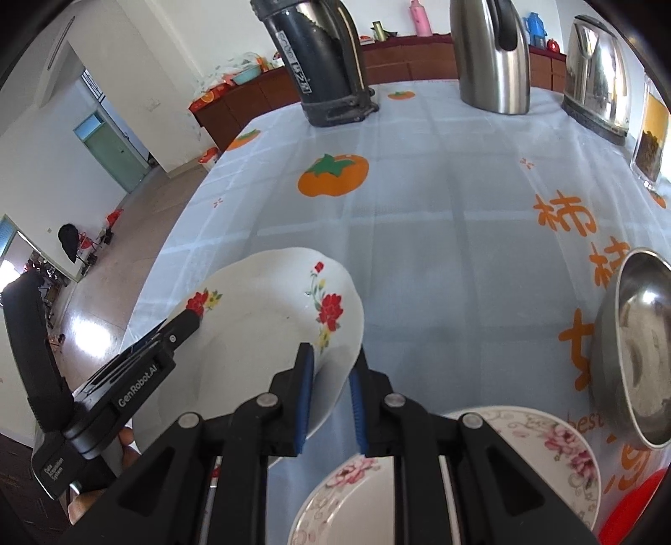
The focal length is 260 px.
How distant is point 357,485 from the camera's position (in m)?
0.107

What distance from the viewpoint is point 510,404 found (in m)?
0.116

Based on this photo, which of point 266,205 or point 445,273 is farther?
point 266,205

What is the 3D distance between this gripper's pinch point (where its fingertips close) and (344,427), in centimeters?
5.5

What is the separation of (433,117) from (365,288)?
0.301 m

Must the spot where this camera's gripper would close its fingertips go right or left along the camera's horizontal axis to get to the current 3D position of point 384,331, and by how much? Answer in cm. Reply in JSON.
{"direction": "right", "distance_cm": 3.7}

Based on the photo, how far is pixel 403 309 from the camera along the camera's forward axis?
0.173 metres

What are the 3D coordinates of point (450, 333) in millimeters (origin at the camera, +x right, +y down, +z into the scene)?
(80, 31, 153)

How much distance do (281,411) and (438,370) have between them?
4.34 inches

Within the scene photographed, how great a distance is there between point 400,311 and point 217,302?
5.48 inches

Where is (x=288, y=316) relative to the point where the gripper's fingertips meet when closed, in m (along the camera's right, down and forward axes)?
(-0.027, -0.017, 0.038)

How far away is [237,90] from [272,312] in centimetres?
239.6

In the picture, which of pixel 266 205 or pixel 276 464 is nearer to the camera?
pixel 276 464

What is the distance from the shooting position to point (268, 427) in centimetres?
6.8

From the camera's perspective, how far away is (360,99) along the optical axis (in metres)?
0.319

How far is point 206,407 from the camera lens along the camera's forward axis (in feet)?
0.510

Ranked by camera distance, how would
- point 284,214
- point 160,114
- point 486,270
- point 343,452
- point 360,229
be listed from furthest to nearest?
1. point 160,114
2. point 284,214
3. point 360,229
4. point 486,270
5. point 343,452

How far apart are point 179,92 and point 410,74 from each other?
8.147ft

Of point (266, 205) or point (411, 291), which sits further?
point (266, 205)

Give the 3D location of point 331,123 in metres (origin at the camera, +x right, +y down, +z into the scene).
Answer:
(0.005, -0.265, 0.356)

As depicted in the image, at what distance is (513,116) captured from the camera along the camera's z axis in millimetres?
252

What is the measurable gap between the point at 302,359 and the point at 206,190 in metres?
0.405

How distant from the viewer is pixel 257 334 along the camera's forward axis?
171 mm

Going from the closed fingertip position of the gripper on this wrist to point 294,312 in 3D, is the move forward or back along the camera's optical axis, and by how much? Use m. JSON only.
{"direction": "forward", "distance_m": 0.036}

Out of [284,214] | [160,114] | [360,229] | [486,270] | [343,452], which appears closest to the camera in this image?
[343,452]

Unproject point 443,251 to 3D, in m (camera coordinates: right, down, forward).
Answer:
(0.090, -0.027, 0.185)

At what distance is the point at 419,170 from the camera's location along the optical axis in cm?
24.2
